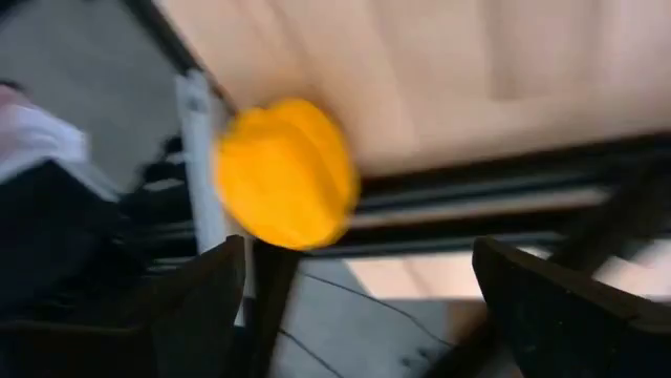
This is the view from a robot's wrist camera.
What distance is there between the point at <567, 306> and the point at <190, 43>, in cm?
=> I'd say 20.4 centimeters.
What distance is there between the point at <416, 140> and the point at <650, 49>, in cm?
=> I'd say 10.9 centimeters.
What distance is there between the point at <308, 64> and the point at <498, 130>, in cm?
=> I'd say 11.1 centimeters.
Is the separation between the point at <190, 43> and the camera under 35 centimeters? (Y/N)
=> Y
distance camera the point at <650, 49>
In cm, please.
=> Approximately 14.6 centimeters.
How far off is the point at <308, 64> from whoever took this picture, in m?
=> Depth: 0.183 meters.
